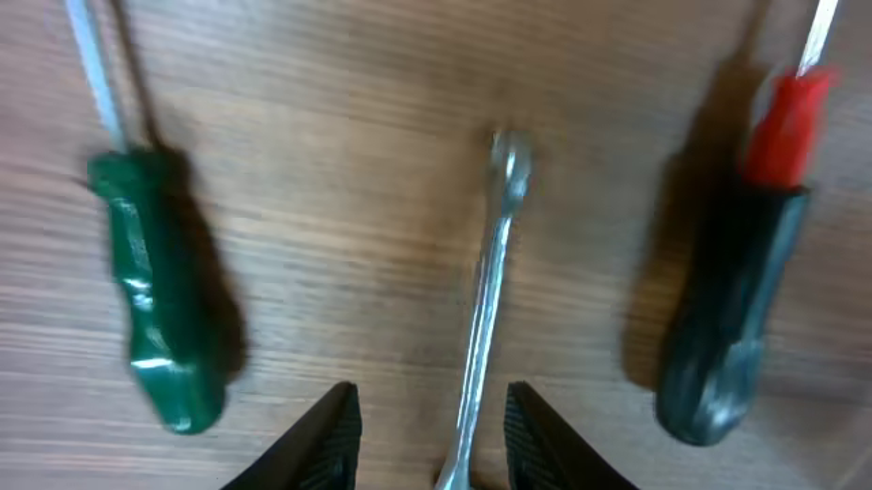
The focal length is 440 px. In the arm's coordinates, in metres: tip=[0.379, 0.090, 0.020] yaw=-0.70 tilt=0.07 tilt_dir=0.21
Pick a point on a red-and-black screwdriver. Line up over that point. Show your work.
Red-and-black screwdriver: pixel (736, 306)
Going straight down, the gripper lands at: (428, 324)
Gap right in the image ~ 0.073 m
Gap up in the image ~ 0.014 m
Image right, in the arm's axes = (cos(yaw), sin(yaw)) = (cos(-0.70), sin(-0.70)) = (0.765, -0.644)
Image up, in the arm's axes = (-sin(yaw), cos(yaw)) = (0.644, 0.765)
Move = gap right * image right + gap up * image up = 0.073 * (0.765, -0.644) + 0.014 * (0.644, 0.765) = (0.065, -0.036) m
Target = tip + move = (0.379, 0.090) + (0.065, -0.036) = (0.444, 0.054) m
Distance to move = sqrt(0.065**2 + (-0.036)**2) = 0.074 m
Lined up before the move (within 0.02 m)? 0.074 >= 0.02, so no
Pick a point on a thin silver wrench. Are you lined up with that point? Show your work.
Thin silver wrench: pixel (487, 272)
Going straight down, the gripper lands at: (428, 324)
Gap right in the image ~ 0.016 m
Gap up in the image ~ 0.016 m
Image right, in the arm's axes = (cos(yaw), sin(yaw)) = (cos(-0.70), sin(-0.70)) = (0.765, -0.644)
Image up, in the arm's axes = (-sin(yaw), cos(yaw)) = (0.644, 0.765)
Move = gap right * image right + gap up * image up = 0.016 * (0.765, -0.644) + 0.016 * (0.644, 0.765) = (0.023, 0.002) m
Target = tip + move = (0.379, 0.090) + (0.023, 0.002) = (0.402, 0.092) m
Distance to move = sqrt(0.023**2 + 0.002**2) = 0.023 m
Lined up (within 0.02 m)? 0.023 >= 0.02, so no
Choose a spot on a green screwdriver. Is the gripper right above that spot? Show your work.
Green screwdriver: pixel (157, 306)
Going straight down, the gripper lands at: (428, 324)
Gap right in the image ~ -0.062 m
Gap up in the image ~ 0.016 m
Image right, in the arm's axes = (cos(yaw), sin(yaw)) = (cos(-0.70), sin(-0.70)) = (0.765, -0.644)
Image up, in the arm's axes = (-sin(yaw), cos(yaw)) = (0.644, 0.765)
Move = gap right * image right + gap up * image up = -0.062 * (0.765, -0.644) + 0.016 * (0.644, 0.765) = (-0.037, 0.052) m
Target = tip + move = (0.379, 0.090) + (-0.037, 0.052) = (0.342, 0.142) m
Distance to move = sqrt((-0.037)**2 + 0.052**2) = 0.064 m
Lined up (within 0.02 m)? 0.064 >= 0.02, so no
